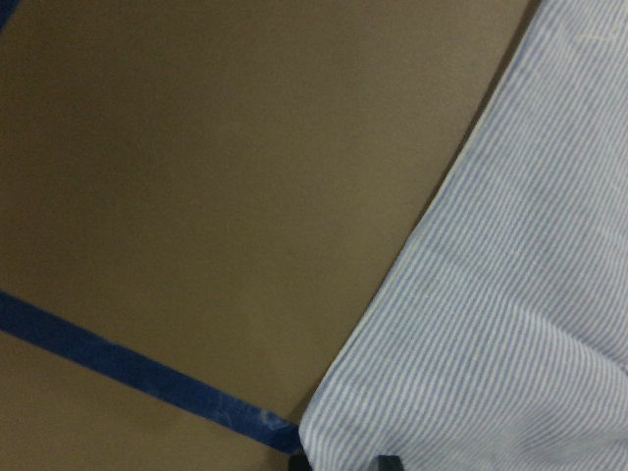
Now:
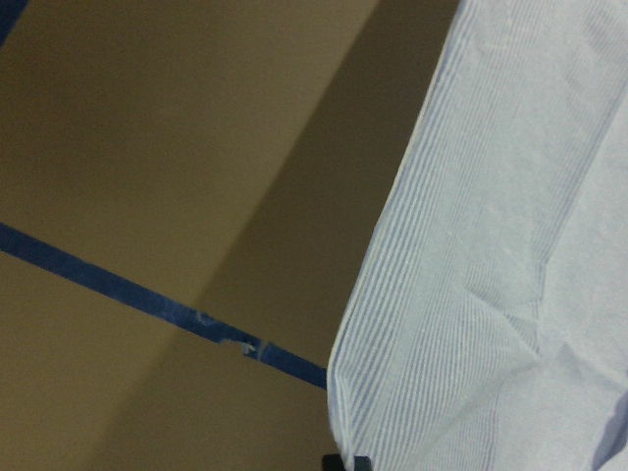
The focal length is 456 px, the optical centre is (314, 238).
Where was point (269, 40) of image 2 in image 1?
[372, 33]
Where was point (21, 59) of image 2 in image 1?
[30, 57]
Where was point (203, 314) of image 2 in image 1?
[270, 414]
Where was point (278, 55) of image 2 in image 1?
[383, 53]
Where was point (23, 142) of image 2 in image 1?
[29, 175]
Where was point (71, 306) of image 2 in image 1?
[88, 405]
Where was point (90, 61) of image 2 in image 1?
[127, 60]
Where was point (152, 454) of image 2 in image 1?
out of view
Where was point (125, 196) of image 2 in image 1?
[168, 250]
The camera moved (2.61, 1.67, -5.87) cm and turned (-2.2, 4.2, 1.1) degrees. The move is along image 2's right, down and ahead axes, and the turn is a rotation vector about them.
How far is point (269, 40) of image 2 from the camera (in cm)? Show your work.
Match in image 1: (372, 33)
Lens distortion: small
Corrected for the turn = (372, 33) rotated by (2.2, -4.2, -1.1) degrees = (335, 12)
Parallax in x = 335 - 269 = 66 px
Pixels from centre = 335 - 314 = 21 px
Depth = (focal length * move right - pixels from centre * move ahead) / parallax = (456 * 2.61 - 21 * (-5.87)) / 66 = (1190.16 - (-123.27)) / 66 = 1313.43 / 66 = 19.9 cm
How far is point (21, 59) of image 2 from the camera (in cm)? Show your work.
Match in image 1: (30, 57)
Lens distortion: small
Corrected for the turn = (30, 57) rotated by (2.2, -4.2, -1.1) degrees = (-28, 33)
Parallax in x = -28 - 21 = -49 px
Pixels from centre = -28 - 314 = -342 px
Depth = (focal length * move right - pixels from centre * move ahead) / parallax = (456 * 2.61 - (-342) * (-5.87)) / (-49) = (1190.16 - 2007.54) / (-49) = -817.38 / (-49) = 16.7 cm
